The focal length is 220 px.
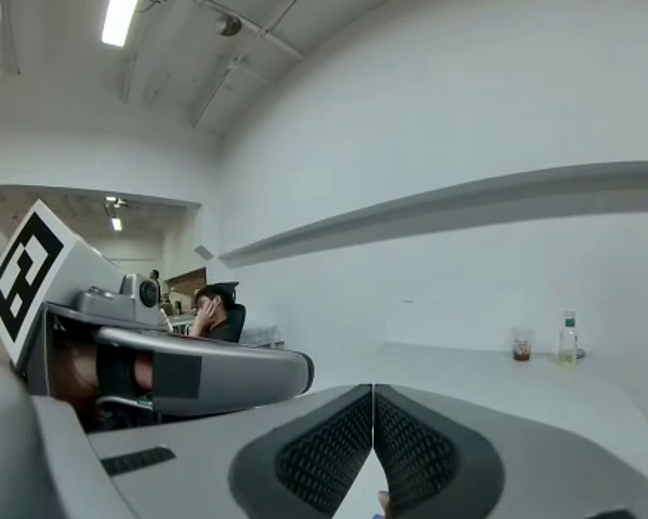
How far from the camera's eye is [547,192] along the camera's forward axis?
60.3cm

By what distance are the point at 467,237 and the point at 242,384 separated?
1.01m

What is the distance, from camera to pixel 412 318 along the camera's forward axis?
102.0 centimetres

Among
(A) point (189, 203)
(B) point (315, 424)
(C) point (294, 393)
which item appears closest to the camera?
(B) point (315, 424)

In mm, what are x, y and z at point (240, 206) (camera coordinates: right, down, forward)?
(-783, -491, 2105)

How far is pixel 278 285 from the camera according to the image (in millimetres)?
1862

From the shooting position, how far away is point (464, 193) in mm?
831

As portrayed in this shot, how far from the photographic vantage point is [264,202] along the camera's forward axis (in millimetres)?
1786

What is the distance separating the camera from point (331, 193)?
1.26m

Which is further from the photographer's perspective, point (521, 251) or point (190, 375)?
point (521, 251)

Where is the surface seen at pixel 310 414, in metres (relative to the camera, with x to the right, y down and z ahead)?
(-0.007, 0.058, 0.075)

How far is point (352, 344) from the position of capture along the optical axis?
129.4cm

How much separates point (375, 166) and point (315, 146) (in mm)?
537

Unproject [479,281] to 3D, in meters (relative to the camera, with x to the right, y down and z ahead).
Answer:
(0.652, 0.086, 0.800)

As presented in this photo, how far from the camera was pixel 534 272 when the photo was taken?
636 mm

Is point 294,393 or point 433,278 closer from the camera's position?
point 294,393

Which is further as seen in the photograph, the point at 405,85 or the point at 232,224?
the point at 232,224

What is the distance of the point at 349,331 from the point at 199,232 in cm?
212.7

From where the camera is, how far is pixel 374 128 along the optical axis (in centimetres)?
107.2

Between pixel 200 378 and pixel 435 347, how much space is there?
3.476 ft

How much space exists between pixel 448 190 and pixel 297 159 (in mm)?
1059

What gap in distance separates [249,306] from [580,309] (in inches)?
96.60

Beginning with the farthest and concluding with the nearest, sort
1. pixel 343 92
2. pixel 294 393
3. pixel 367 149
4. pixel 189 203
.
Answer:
pixel 189 203
pixel 343 92
pixel 367 149
pixel 294 393
